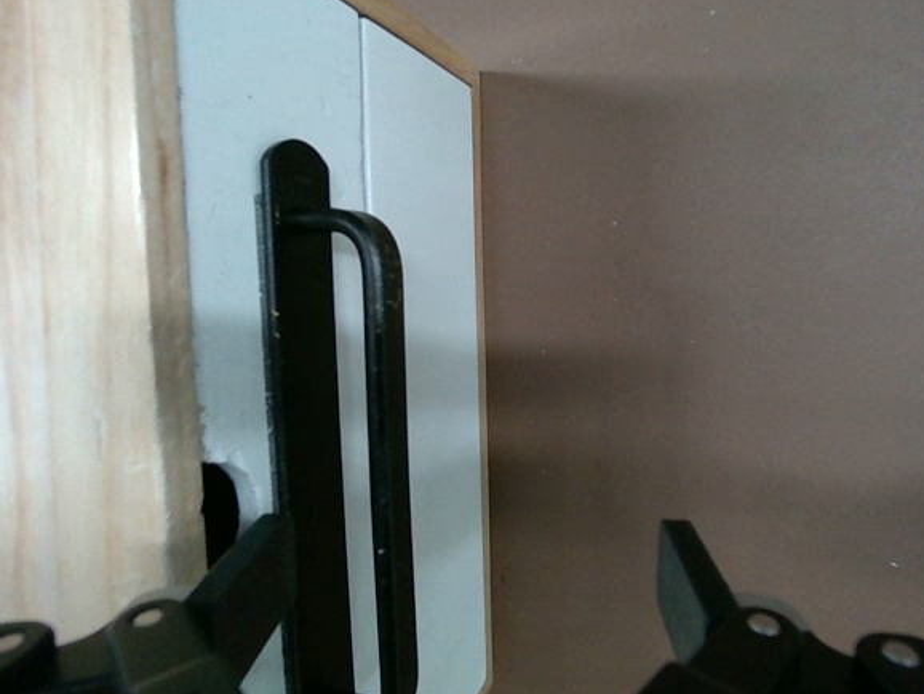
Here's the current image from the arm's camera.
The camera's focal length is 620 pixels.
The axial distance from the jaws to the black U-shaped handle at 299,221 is 0.8 in.
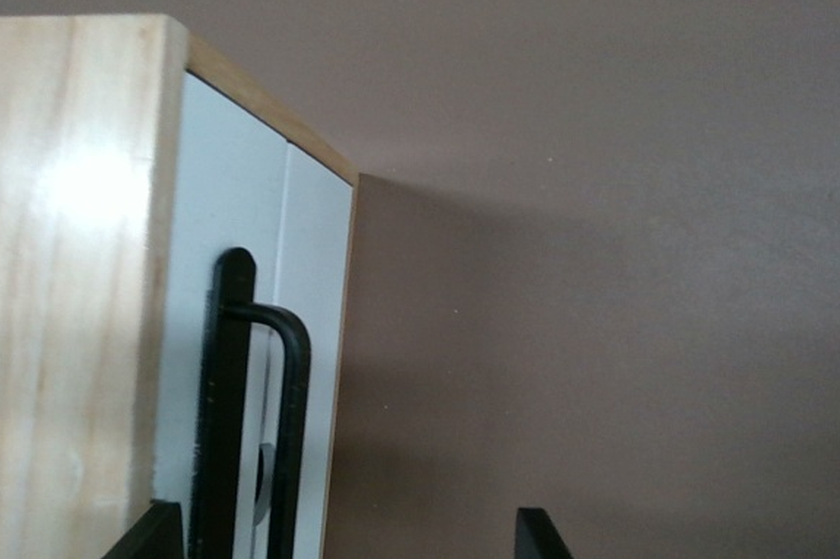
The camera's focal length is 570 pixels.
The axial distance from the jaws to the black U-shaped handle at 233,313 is 1.9 in.
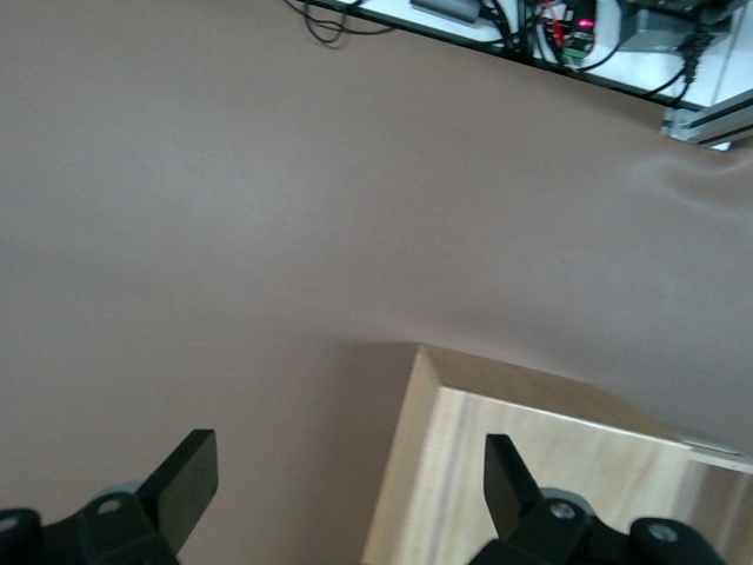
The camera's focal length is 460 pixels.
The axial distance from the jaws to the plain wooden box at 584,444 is 10.8 in.
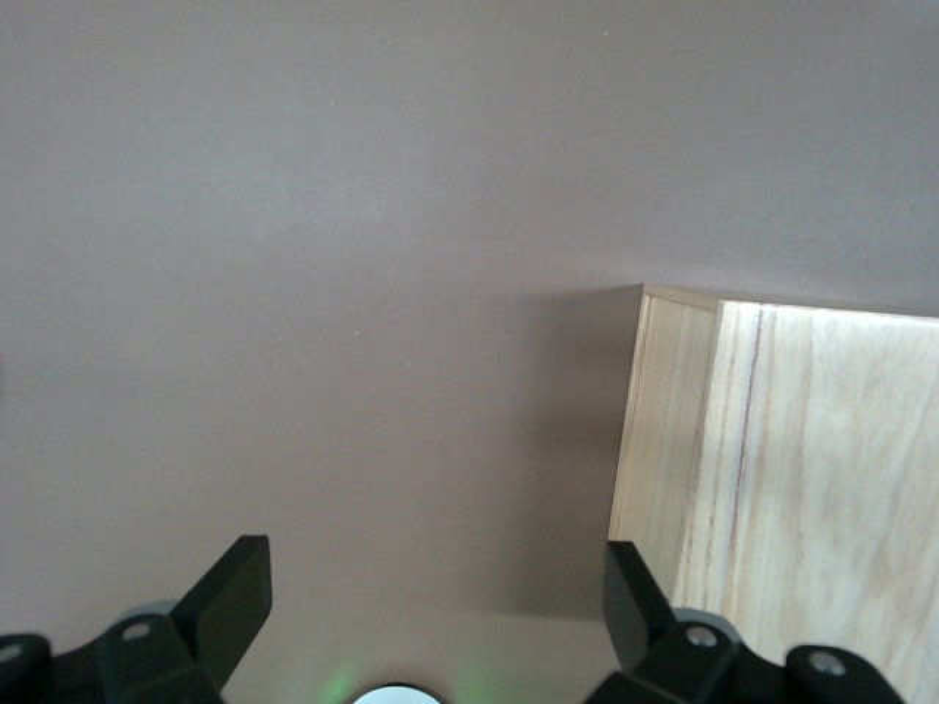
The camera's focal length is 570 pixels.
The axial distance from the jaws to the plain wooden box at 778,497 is 10.6 in.
